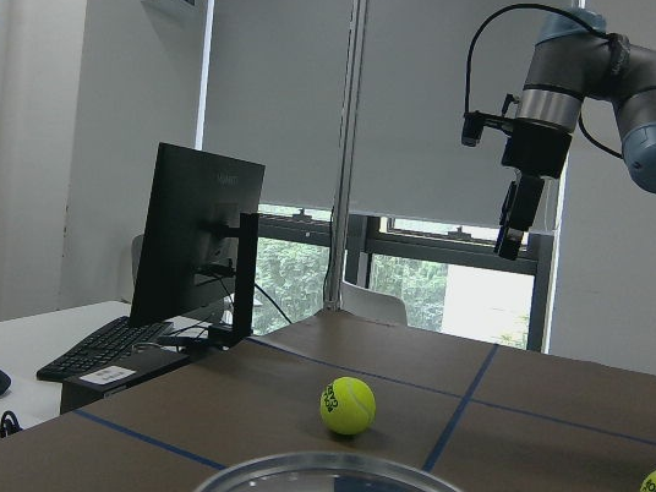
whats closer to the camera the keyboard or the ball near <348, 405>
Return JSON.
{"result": "ball"}

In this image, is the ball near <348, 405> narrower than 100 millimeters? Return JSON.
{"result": true}

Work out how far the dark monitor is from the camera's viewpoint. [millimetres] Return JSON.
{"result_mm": 1110}

